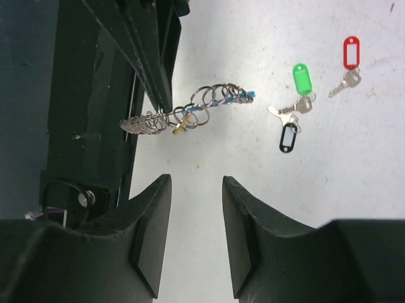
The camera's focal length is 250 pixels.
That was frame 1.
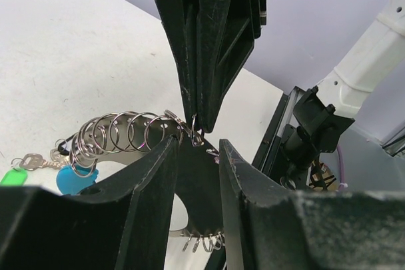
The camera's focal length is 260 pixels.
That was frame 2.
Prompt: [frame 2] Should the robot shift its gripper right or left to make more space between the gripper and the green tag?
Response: right

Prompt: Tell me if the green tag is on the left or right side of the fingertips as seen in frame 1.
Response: right

